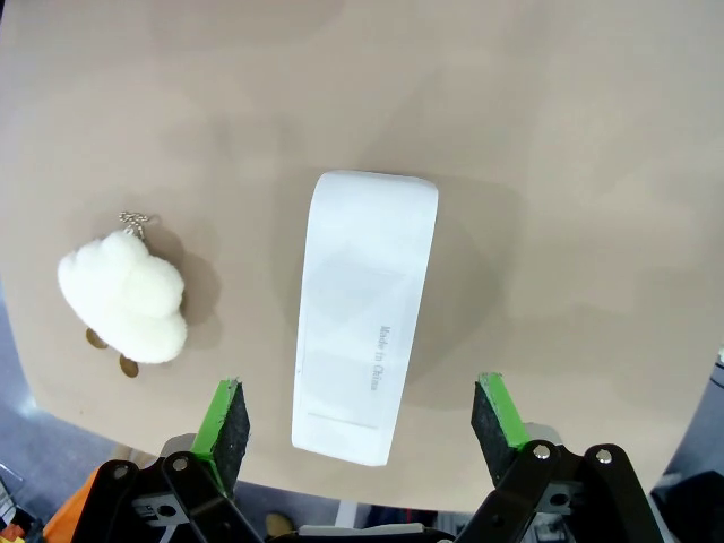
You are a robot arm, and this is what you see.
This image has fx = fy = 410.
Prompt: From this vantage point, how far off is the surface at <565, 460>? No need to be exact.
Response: 92 millimeters

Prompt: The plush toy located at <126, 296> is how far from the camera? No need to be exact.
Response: 214 millimeters

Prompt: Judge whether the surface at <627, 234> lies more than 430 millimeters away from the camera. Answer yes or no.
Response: No

